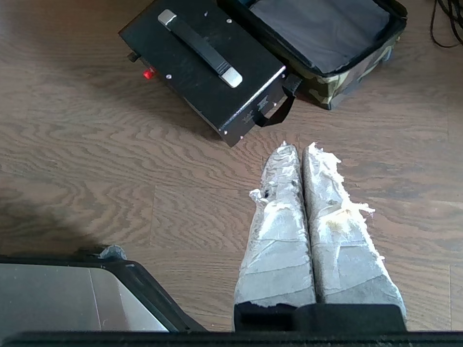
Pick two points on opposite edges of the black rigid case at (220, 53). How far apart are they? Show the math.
Physical size: about 16.5 cm
Edge pixels: (182, 97), (242, 28)
Apparent size = sqrt((242 - 182)^2 + (97 - 28)^2) = 91 px
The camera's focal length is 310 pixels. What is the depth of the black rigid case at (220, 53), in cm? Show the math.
Distance = focal length * physical size / apparent size = 310 * 16.5 / 91 = 56.2 cm
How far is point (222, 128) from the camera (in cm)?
54.2
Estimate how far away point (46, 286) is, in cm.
40.2
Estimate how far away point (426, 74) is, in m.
0.691
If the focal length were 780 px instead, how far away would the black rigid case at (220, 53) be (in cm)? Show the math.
Distance = focal length * physical size / apparent size = 780 * 16.5 / 91 = 141.4 cm
